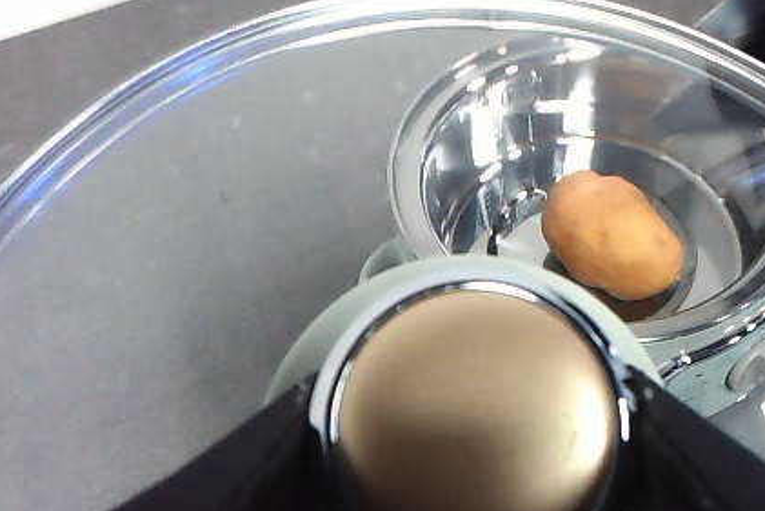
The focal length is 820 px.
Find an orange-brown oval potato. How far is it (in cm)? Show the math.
Location: (602, 228)
Opposite edges: (562, 178), (656, 294)
Size in the image = √((656 − 562)² + (294 − 178)²) = 149 px
Actual size ≈ 9.1 cm
Distance from the camera = focal length × actual size / size in the image = 820 × 9.1 / 149 = 50.1 cm
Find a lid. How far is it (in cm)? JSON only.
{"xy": [109, 317], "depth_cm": 59.1}
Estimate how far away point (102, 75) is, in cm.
75.7
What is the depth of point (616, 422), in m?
0.107
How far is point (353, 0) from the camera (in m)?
0.210
